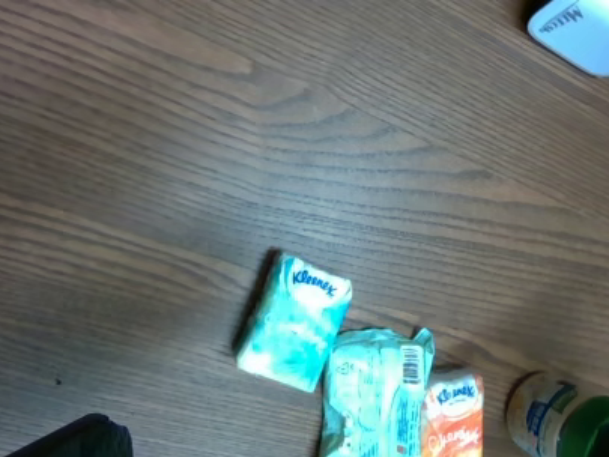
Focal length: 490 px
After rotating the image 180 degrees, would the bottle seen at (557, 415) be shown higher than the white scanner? yes
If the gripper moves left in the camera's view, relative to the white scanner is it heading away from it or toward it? away from it
